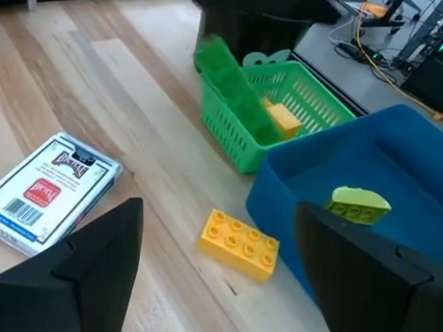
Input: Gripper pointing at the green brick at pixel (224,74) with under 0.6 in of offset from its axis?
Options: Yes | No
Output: No
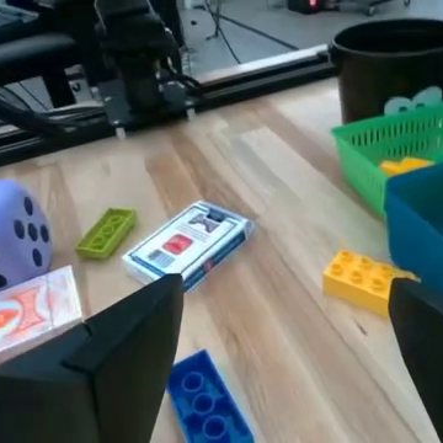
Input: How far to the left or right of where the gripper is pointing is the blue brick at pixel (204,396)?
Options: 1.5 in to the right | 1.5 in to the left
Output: 1.5 in to the left
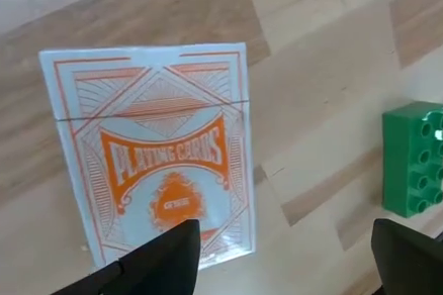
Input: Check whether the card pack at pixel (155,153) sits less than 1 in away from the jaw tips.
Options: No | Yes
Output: No
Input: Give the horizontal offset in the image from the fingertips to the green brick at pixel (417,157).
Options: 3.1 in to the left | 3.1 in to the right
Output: 3.1 in to the right
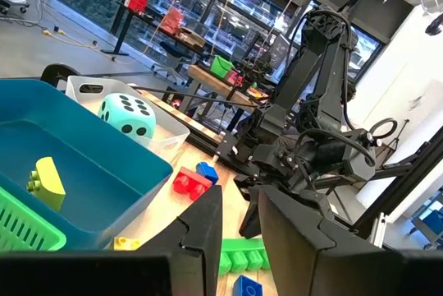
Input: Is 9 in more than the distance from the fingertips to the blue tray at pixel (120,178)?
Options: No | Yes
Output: No
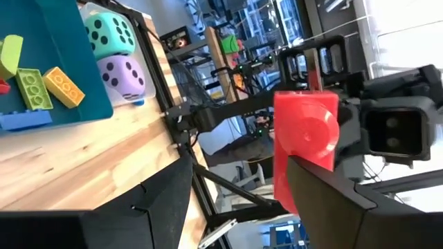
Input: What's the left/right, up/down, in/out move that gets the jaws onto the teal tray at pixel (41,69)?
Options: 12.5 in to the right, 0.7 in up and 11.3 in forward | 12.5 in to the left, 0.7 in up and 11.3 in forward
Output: 12.5 in to the left, 0.7 in up and 11.3 in forward
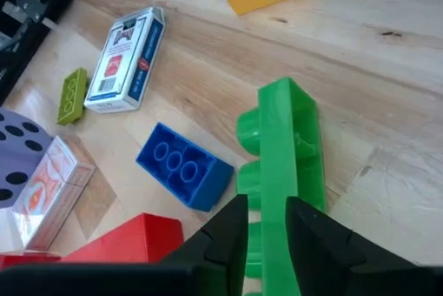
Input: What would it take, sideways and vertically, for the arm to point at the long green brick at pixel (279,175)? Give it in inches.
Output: 0.3 in to the right and 0.2 in up
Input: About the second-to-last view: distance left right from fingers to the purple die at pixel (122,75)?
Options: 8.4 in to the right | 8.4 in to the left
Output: 8.4 in to the left
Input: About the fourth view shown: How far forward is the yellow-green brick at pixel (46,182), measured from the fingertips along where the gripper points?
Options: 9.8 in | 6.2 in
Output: 6.2 in
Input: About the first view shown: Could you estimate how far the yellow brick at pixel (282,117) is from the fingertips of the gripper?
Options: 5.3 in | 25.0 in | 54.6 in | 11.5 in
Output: 11.5 in
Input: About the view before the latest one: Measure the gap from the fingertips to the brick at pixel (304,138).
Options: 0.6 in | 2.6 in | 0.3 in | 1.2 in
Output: 1.2 in
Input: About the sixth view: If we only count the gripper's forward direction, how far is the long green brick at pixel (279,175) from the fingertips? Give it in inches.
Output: 0.8 in
